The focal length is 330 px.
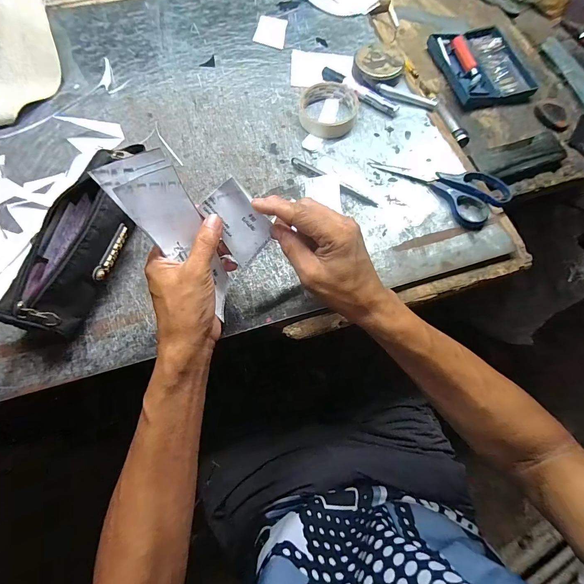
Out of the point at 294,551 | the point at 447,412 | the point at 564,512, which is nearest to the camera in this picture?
the point at 564,512

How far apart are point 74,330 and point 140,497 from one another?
18.0 cm

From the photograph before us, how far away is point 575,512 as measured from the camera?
0.848 feet

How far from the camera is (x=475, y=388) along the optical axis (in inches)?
12.35

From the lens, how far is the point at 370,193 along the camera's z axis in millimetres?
436

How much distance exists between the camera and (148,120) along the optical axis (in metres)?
0.470

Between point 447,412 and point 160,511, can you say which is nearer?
point 160,511

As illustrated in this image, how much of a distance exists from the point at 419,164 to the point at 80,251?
0.430 meters

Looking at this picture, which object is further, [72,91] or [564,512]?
[72,91]

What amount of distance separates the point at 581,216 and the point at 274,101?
0.773m

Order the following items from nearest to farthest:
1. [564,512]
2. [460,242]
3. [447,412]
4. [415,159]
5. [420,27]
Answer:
[564,512], [447,412], [460,242], [415,159], [420,27]

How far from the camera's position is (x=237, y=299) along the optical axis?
1.258ft

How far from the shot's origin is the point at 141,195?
26.2 centimetres

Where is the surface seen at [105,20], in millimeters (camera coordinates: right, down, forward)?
(-313, -455, 540)

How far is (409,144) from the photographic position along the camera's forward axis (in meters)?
0.468

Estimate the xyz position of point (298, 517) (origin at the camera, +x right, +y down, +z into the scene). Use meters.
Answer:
(0.007, 0.242, 0.357)

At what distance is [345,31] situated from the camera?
0.555 m

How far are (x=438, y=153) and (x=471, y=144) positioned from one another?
8.8cm

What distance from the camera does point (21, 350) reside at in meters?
0.352

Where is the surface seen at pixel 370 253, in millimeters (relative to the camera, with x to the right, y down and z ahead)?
(98, -49, 410)

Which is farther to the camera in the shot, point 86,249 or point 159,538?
point 86,249

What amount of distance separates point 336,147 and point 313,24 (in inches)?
10.65

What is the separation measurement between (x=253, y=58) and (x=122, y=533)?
2.063 feet
